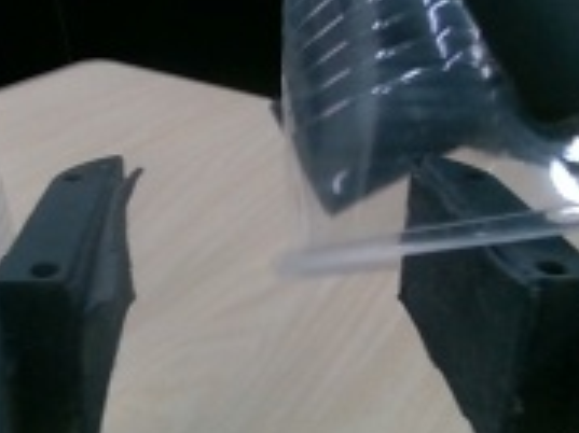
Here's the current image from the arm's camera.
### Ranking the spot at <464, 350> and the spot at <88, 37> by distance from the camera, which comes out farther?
The spot at <88, 37> sits farther back.

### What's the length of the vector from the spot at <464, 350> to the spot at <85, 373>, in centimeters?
Estimated: 4.6 cm.

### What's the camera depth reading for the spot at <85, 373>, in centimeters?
7.9 cm, roughly.

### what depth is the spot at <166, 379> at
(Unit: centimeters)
The spot at <166, 379> sits about 28.4 cm away.

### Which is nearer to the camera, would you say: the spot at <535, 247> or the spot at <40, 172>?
The spot at <535, 247> is closer to the camera.

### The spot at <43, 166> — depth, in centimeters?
Roughly 43.4 cm.

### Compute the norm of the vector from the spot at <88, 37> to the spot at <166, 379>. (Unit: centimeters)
Around 107.1 cm.

